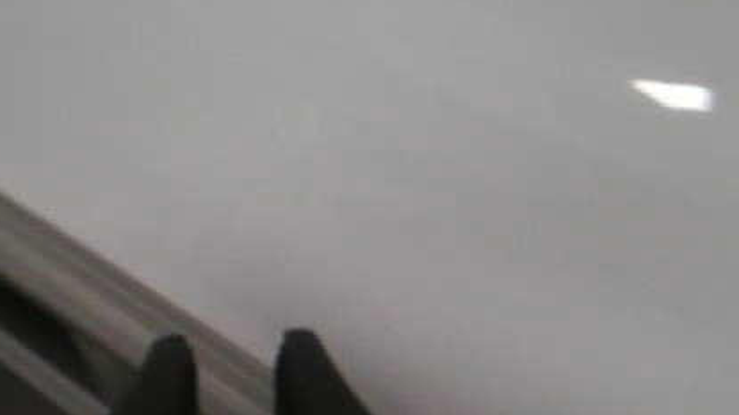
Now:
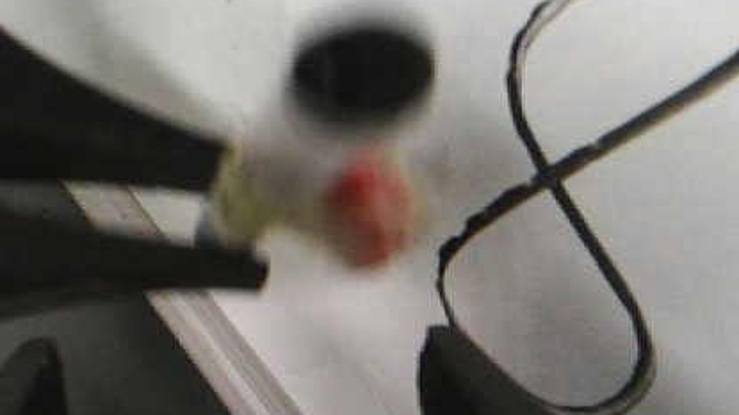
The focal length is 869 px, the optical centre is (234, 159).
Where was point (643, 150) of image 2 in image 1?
out of view
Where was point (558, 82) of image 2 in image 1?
out of view
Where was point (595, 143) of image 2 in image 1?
out of view
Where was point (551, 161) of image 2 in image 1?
out of view
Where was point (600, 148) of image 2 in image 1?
out of view
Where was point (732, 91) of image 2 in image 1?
out of view
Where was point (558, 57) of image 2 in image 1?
out of view
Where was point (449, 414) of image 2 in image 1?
on the gripper
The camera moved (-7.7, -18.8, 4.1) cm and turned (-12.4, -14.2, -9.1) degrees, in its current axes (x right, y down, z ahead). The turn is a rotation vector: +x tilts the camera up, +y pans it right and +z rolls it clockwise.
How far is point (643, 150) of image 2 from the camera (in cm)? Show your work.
In image 1: out of view, so can't triangulate
Depth by eye ≈ 16.1 cm
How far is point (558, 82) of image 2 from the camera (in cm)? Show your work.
In image 1: out of view, so can't triangulate
Depth by eye ≈ 17.0 cm
